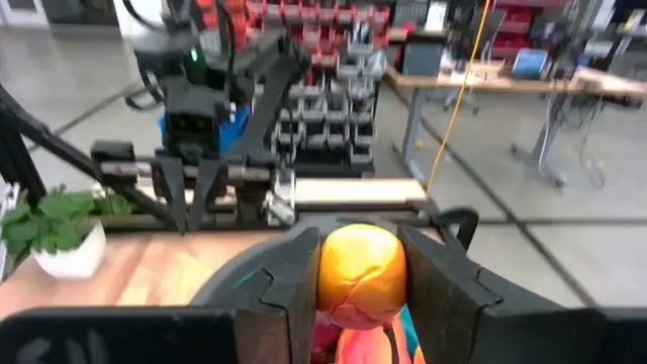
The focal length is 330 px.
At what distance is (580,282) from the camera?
171.5cm

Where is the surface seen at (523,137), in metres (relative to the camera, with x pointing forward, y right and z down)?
(3.435, 2.094, -0.502)

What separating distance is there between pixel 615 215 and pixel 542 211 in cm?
51.3

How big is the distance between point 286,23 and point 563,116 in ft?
7.235

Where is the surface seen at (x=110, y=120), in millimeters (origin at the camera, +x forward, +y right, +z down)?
(3050, -2012, -599)

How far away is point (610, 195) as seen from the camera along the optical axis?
98.67 inches

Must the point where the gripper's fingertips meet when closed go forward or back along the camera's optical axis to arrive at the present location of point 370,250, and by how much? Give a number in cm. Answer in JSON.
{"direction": "back", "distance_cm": 1.8}

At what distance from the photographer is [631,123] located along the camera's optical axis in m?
3.947

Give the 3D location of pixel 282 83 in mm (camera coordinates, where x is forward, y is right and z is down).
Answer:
(626, -81, -193)

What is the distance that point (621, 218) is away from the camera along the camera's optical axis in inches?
88.58

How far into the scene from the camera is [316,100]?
85.01 inches

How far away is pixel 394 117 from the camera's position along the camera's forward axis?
3.614 meters

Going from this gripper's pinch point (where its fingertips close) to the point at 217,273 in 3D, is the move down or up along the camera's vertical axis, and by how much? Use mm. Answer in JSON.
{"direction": "down", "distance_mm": 43}

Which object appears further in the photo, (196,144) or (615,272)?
(615,272)

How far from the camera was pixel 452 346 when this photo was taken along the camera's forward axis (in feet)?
0.223

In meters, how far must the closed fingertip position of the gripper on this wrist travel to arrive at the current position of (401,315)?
0.168

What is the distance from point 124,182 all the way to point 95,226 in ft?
0.662

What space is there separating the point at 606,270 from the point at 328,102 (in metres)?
1.895

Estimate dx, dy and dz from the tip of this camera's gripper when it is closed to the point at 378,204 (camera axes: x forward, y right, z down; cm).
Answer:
(57.9, 10.2, 2.4)

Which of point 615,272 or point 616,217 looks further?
point 616,217

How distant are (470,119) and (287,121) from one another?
252.1 cm

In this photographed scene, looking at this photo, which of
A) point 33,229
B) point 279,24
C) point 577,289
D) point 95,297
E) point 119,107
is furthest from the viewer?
point 119,107

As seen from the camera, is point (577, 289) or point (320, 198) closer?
point (320, 198)

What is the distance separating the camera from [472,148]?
3126 millimetres

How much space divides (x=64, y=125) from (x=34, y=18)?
3.407 meters

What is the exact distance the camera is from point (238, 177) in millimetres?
374

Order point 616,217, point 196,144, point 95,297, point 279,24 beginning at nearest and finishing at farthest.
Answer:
point 196,144 < point 95,297 < point 279,24 < point 616,217
